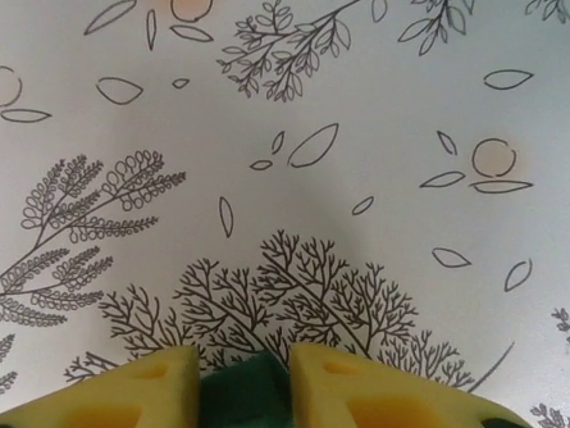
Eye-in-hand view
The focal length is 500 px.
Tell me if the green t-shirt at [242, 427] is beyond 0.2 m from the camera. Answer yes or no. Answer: No
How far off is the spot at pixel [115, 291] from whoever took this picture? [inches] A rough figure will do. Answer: 4 in, roughly.
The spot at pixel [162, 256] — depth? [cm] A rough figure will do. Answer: Its depth is about 10 cm.
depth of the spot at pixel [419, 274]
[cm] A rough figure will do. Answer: 10 cm from the camera.
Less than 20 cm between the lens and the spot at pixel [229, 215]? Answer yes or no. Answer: Yes
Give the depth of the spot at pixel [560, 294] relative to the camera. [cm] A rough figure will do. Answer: About 10 cm.
